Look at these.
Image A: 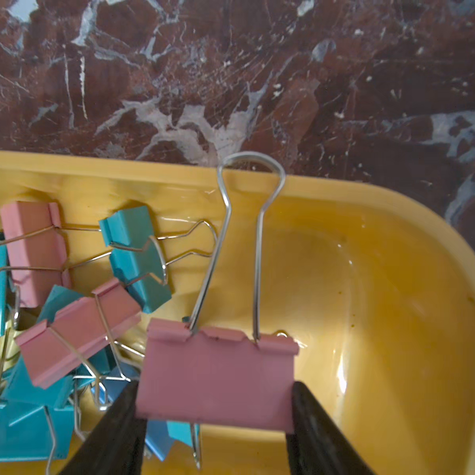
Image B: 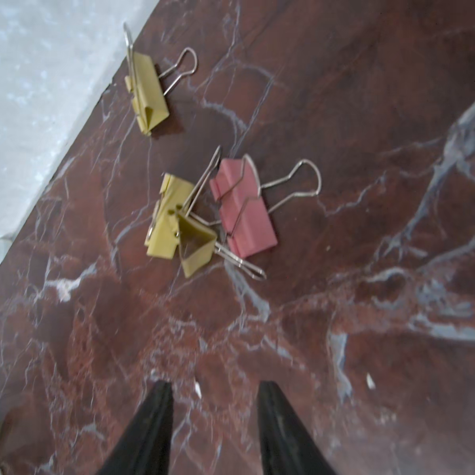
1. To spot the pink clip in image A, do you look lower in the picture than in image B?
yes
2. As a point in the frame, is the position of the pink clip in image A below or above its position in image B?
below
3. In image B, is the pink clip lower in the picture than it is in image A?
no
